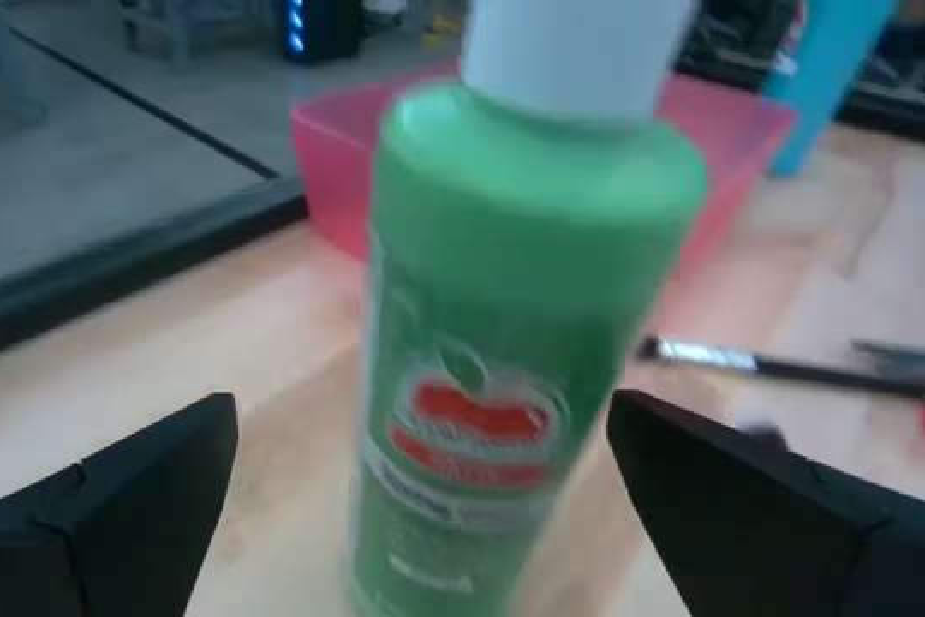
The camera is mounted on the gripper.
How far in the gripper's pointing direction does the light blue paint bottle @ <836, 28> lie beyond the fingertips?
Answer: 31.2 centimetres
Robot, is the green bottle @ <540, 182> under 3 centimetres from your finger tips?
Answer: no
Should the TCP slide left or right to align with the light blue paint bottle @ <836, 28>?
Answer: right
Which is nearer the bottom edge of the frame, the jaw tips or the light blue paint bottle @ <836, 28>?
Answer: the jaw tips
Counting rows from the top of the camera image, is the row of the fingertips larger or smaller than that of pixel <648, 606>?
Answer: smaller
